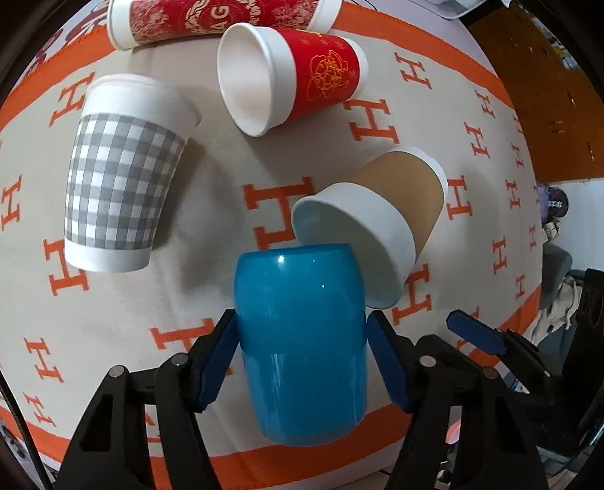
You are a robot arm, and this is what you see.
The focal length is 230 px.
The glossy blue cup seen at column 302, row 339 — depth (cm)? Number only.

9.1

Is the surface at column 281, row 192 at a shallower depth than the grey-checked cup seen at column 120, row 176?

no

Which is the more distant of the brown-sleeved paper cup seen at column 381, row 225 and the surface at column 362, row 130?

surface at column 362, row 130

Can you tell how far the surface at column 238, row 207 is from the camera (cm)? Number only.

13.6

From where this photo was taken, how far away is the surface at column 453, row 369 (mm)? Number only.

68

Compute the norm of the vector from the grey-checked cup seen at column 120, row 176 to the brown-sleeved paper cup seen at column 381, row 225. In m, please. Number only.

0.106

